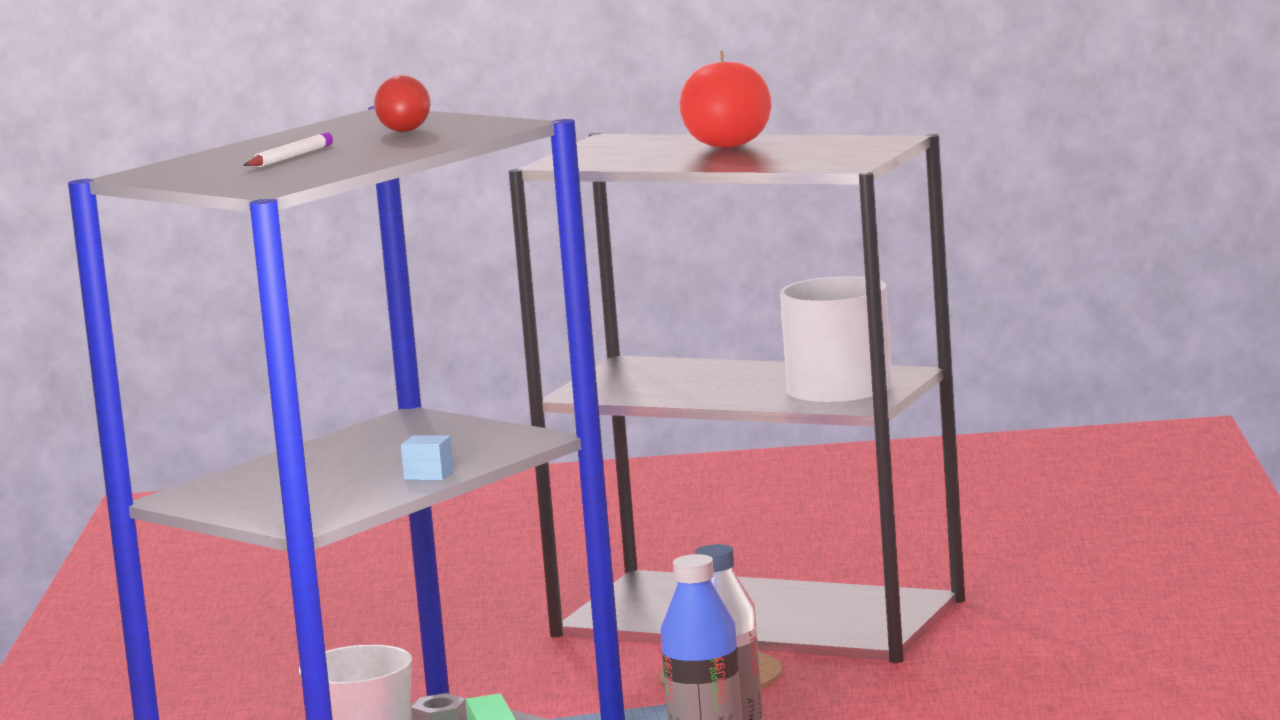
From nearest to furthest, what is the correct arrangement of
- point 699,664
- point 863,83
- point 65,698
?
point 699,664
point 65,698
point 863,83

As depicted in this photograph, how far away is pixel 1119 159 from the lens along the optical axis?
560.1 cm

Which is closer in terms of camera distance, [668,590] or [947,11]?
[668,590]

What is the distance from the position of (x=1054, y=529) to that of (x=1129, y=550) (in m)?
0.098

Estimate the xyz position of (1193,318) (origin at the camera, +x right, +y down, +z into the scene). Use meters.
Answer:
(0.959, -0.072, 5.703)

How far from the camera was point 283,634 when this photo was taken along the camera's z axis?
2939 mm

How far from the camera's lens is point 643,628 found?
2.850 meters

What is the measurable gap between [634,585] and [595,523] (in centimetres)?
42.7

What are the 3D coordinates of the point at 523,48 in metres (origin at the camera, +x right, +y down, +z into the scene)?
(-0.187, -0.500, 5.283)

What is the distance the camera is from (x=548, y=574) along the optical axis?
9.379ft

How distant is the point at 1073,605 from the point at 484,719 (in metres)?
0.577

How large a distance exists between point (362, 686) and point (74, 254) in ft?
9.209

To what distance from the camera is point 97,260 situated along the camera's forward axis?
7.880ft

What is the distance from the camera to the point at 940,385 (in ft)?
9.296

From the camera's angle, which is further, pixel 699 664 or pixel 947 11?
pixel 947 11

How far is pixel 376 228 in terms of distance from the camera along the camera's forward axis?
5283mm

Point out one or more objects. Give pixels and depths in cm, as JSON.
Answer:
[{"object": "pen", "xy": [290, 150], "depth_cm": 241.5}, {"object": "bottle", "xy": [699, 647], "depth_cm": 247.1}]

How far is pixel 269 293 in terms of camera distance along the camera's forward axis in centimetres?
227.1
